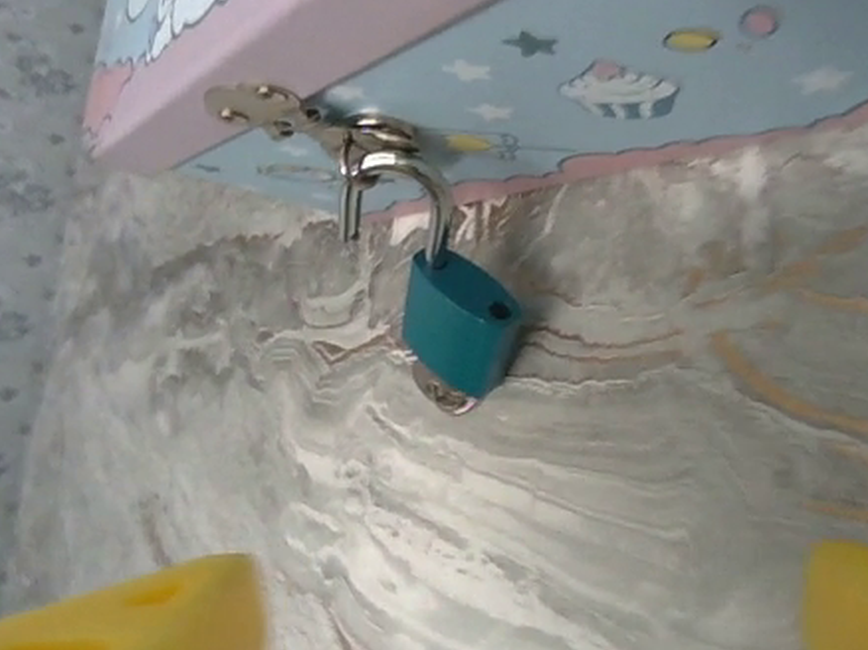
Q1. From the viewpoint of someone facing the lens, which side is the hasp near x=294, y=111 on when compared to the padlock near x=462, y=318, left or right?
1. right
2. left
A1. 1.

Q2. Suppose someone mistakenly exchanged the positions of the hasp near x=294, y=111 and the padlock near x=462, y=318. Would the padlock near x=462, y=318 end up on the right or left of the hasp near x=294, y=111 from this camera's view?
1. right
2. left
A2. 2.

